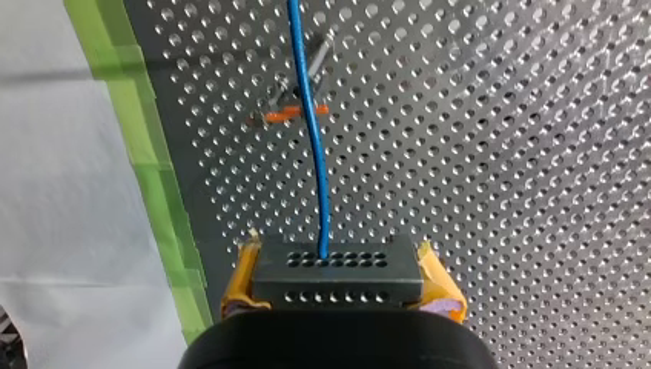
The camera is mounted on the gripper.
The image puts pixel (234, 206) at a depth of eighteen inches.
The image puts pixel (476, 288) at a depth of eighteen inches.
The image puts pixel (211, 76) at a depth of fifteen inches.
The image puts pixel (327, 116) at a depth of sixteen inches.
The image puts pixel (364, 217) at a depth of seventeen inches.
